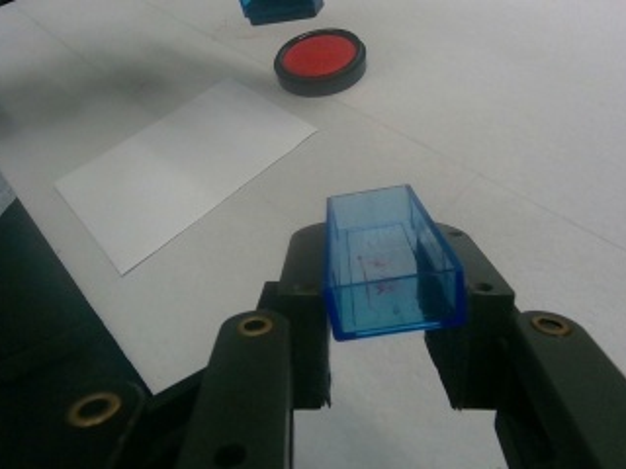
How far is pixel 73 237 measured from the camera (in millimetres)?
263

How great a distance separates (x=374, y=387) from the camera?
7.07 inches

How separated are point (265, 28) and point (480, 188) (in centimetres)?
25.1

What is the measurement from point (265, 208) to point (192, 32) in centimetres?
23.5

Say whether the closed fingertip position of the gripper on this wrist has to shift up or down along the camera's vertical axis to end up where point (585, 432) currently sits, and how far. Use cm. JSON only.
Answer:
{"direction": "down", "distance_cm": 1.7}

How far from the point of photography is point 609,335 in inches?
6.83

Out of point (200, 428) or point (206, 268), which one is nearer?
point (200, 428)

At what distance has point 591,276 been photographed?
19.0 cm

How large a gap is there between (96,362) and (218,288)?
0.067m

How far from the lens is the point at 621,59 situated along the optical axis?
0.275m

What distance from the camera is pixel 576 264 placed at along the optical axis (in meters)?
0.195

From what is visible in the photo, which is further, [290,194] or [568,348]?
[290,194]

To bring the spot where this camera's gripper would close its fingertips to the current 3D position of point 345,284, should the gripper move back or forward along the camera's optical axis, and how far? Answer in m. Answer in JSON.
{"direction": "back", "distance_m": 0.034}

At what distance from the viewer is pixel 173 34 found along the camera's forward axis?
1.302ft

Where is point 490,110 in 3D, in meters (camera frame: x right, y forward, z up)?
(0.114, 0.267, 0.080)

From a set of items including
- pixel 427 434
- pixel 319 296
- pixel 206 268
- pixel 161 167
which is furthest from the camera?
pixel 161 167

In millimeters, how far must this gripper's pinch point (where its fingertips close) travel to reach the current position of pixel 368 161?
157

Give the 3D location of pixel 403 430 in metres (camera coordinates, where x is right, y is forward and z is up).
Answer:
(0.037, 0.167, -0.078)

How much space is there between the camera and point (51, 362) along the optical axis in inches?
8.50

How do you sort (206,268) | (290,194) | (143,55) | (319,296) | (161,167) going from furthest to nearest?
(143,55), (161,167), (290,194), (206,268), (319,296)

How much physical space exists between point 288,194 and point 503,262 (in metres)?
0.125

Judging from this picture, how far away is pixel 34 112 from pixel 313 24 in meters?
0.240

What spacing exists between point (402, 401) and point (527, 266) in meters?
0.089

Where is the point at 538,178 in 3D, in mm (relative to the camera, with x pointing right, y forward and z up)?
(126, 229, 31)

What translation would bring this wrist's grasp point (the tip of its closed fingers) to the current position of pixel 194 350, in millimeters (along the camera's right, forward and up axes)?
(-71, 93, -49)

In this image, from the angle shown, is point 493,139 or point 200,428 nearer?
point 200,428

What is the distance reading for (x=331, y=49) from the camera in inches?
12.43
